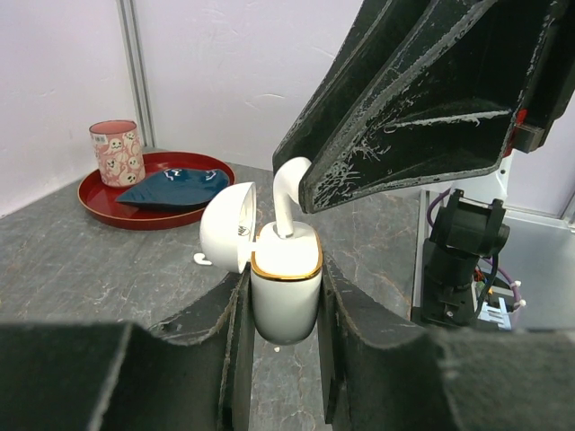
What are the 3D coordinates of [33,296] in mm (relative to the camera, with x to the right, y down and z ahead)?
(-348, 107, 467)

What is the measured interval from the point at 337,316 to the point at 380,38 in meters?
0.10

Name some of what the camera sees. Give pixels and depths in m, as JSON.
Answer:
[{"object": "charging case", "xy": [286, 293], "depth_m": 0.103}, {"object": "white earbud", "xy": [287, 193], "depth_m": 0.124}, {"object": "lid", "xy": [224, 224], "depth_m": 0.120}]

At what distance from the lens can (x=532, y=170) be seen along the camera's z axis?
70.1 centimetres

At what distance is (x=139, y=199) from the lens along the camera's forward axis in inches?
25.00

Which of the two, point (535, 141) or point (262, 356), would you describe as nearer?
point (535, 141)

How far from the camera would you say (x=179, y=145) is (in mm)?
951

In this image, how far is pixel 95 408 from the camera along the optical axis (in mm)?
30

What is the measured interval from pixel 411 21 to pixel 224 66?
761mm

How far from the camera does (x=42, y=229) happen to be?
1.954 ft

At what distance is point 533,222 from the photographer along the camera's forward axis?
707 mm

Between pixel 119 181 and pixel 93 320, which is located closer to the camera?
pixel 93 320

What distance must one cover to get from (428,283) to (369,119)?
1.514ft

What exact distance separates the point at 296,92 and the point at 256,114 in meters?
0.11

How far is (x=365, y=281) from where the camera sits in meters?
0.53

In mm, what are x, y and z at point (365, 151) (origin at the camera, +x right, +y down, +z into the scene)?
(24, -22, 119)

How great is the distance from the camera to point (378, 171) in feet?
0.42

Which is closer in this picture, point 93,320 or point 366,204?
point 93,320
